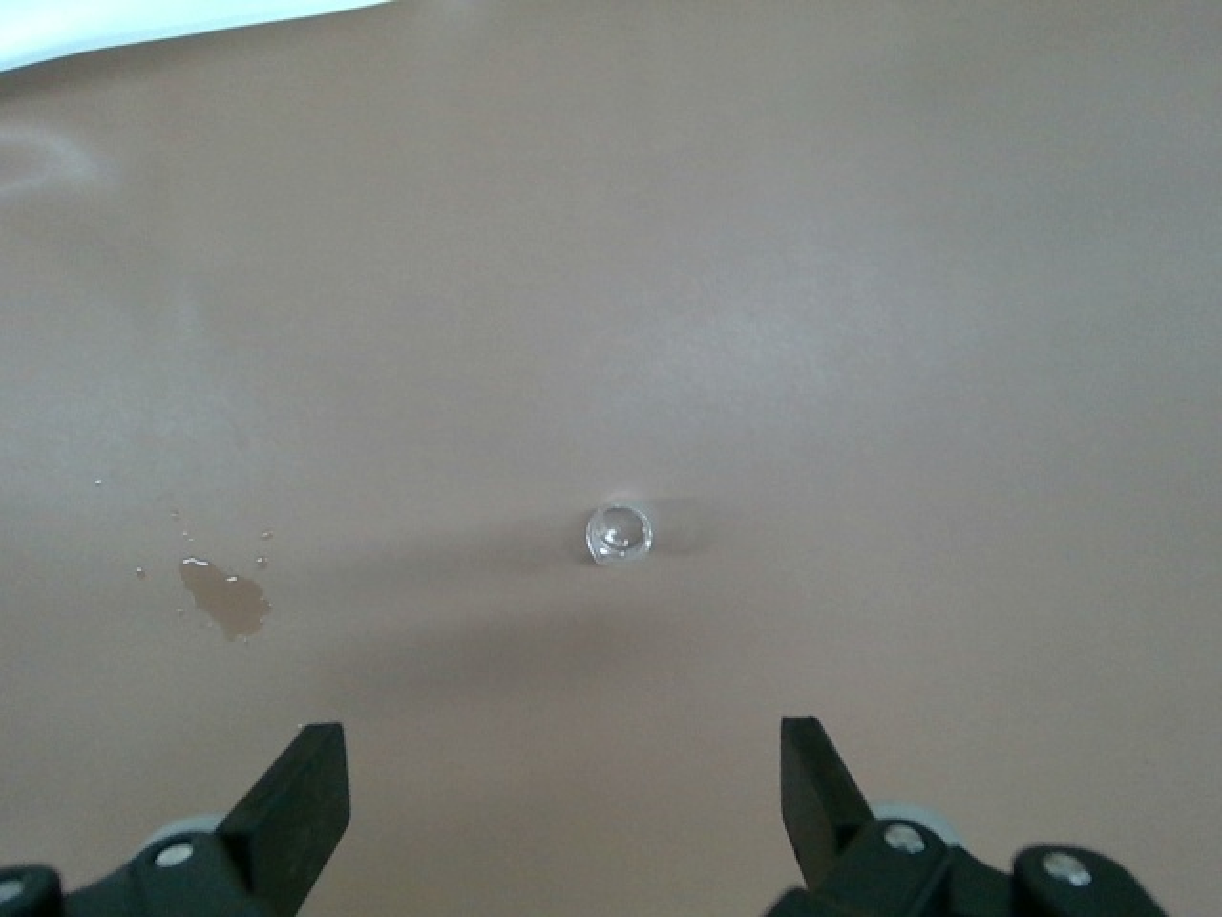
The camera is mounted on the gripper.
Input: How wide do my fingers need to spread to hold the small wet spill at (x=231, y=600) (inches)?
Output: 1.8 inches
Input: Estimate depth: the small wet spill at (x=231, y=600). Give it in inches.
Output: 25.9 inches
Input: I'm curious how long the small wet spill at (x=231, y=600) is. Give it in inches.
Output: 3.5 inches
